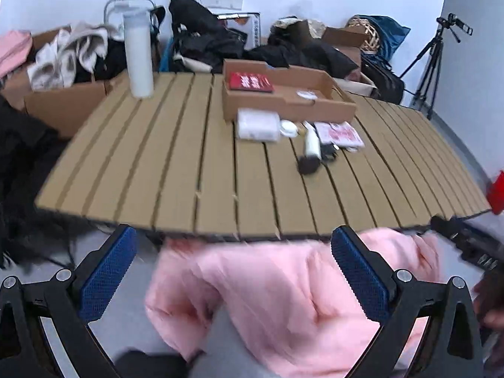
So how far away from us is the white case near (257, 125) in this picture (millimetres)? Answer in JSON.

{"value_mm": 417}

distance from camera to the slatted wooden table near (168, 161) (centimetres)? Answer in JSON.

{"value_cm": 38.1}

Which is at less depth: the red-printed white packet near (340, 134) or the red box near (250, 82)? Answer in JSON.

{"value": "red-printed white packet"}

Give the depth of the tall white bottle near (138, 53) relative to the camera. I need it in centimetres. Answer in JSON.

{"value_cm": 44.8}

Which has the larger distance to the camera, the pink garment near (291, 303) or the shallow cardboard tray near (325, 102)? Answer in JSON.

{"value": "shallow cardboard tray"}

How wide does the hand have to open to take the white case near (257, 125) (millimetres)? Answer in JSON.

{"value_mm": 83}

